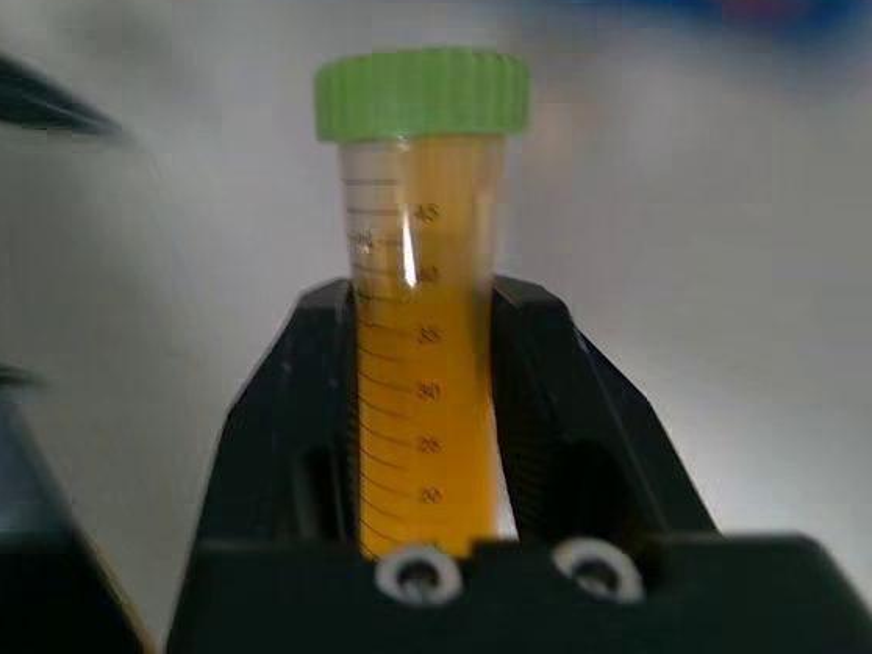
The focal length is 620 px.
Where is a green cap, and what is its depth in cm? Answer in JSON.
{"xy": [450, 89], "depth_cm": 8.2}
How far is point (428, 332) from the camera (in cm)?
9.4
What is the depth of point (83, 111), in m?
0.224
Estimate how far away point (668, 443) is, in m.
0.065
